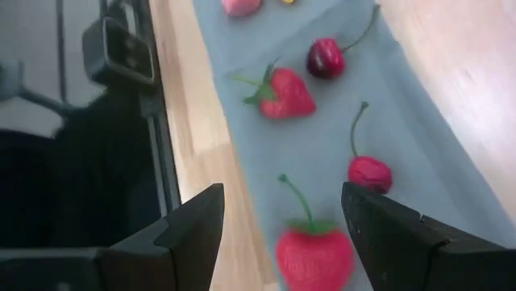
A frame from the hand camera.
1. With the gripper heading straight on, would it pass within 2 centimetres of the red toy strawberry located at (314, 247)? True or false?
False
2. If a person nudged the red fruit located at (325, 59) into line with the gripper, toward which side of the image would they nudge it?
Left
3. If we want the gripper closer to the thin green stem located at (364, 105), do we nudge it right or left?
Right
